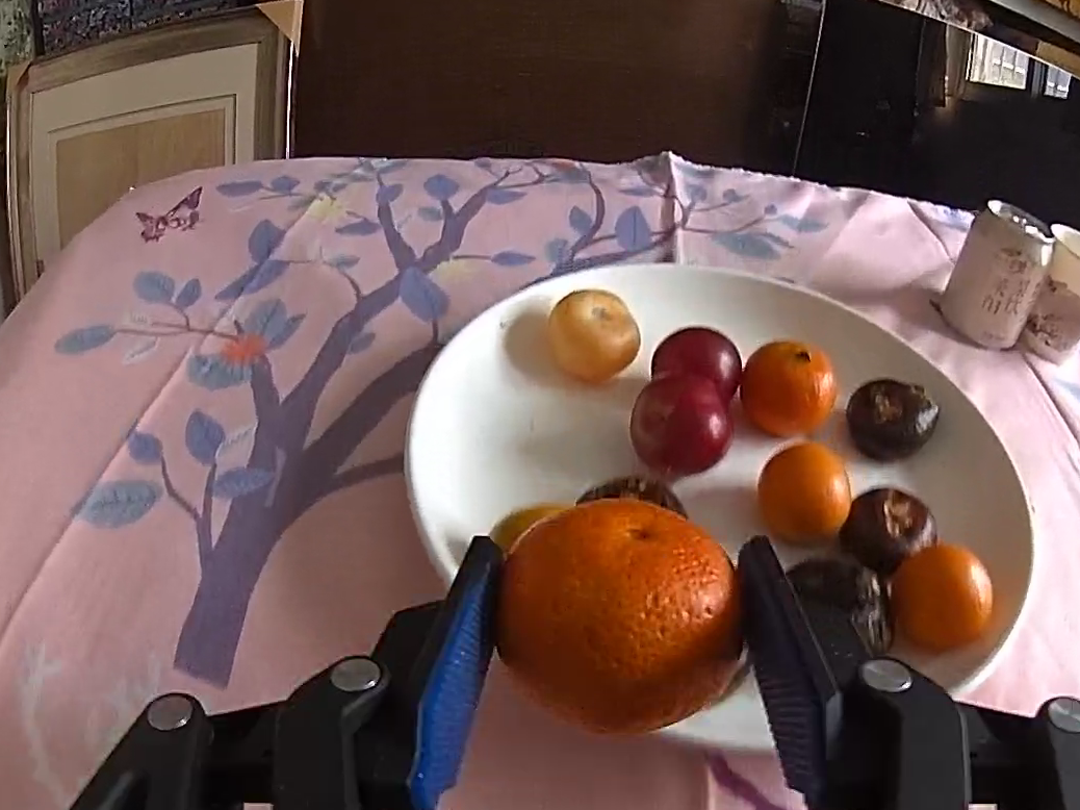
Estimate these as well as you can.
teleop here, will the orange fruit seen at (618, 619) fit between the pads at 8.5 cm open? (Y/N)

Y.

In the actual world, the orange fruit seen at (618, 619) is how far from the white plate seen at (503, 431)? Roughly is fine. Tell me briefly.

Roughly 17 cm in a straight line.

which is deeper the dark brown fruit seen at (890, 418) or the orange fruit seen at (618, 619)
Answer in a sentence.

I'd go with the dark brown fruit.

